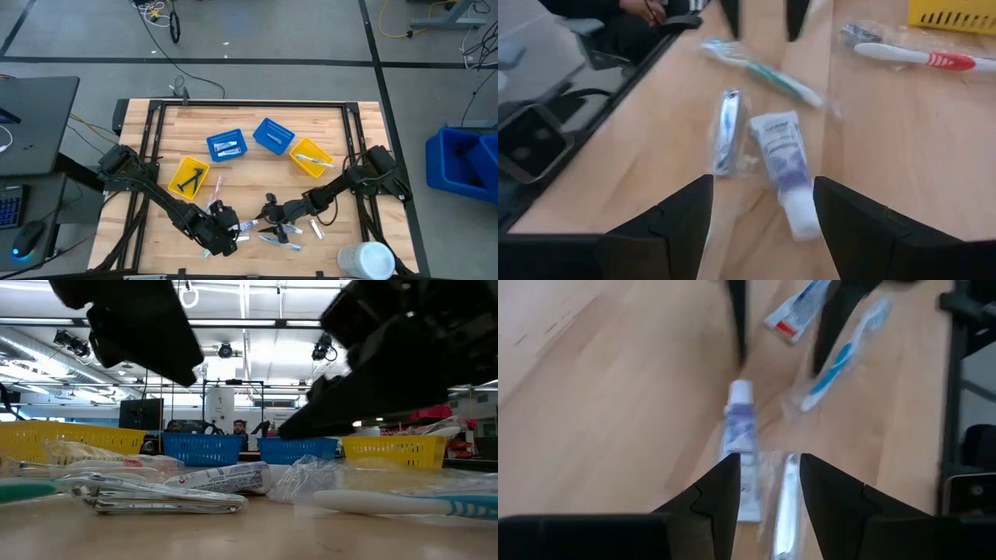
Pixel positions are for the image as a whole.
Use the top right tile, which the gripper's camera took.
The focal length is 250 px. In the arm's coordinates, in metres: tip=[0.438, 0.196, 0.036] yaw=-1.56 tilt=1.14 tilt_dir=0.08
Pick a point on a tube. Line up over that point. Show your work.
Tube: pixel (783, 162)
Where the gripper would land: (775, 232)
Offset right in the image ≈ 0.008 m
Offset up in the image ≈ 0.033 m
Image right, in the arm's axes = (cos(yaw), sin(yaw)) = (cos(-1.56), sin(-1.56)) = (0.011, -1.000)
Image up, in the arm's axes = (-sin(yaw), cos(yaw)) = (1.000, 0.011)
Move = offset right × image right + offset up × image up = 0.008 × (0.011, -1.000) + 0.033 × (1.000, 0.011) = (0.033, -0.008) m
Goal = tip + move = (0.438, 0.196) + (0.033, -0.008) = (0.471, 0.188) m
Distance to move = √(0.033² + (-0.008)²) = 0.034 m
Lined up before the move (within 0.02 m)? 0.034 ≥ 0.02, so no
